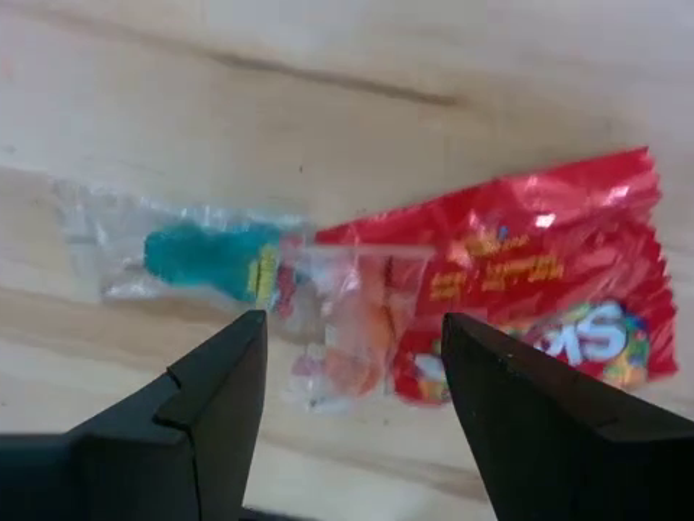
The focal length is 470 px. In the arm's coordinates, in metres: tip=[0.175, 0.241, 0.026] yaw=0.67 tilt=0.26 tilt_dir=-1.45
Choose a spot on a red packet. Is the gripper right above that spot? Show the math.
Red packet: pixel (542, 313)
Where the gripper would land: (372, 284)
Gap right in the image ≈ 0.043 m
Gap up in the image ≈ -0.001 m
Image right, in the arm's axes = (cos(yaw), sin(yaw)) = (cos(0.67), sin(0.67)) = (0.784, 0.621)
Image up, in the arm's axes = (-sin(yaw), cos(yaw)) = (-0.621, 0.784)
Move = gap right × image right + gap up × image up = 0.043 × (0.784, 0.621) + (-0.001) × (-0.621, 0.784) = (0.034, 0.026) m
Target = tip + move = (0.175, 0.241) + (0.034, 0.026) = (0.209, 0.267) m
Distance to move = √(0.034² + 0.026²) = 0.043 m
Lined up (within 0.02 m)? 0.043 ≥ 0.02, so no
